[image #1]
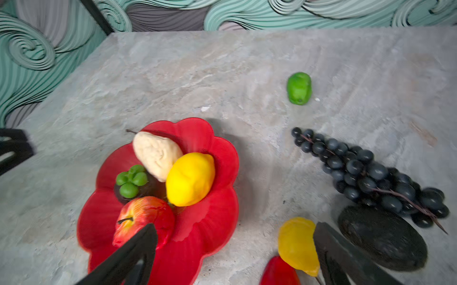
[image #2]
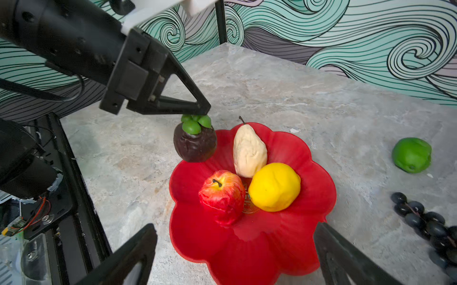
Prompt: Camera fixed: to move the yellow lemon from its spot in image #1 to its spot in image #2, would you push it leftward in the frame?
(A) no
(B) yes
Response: A

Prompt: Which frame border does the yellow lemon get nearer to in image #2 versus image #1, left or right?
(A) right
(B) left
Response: A

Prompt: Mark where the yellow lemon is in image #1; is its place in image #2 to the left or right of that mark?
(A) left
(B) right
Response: B

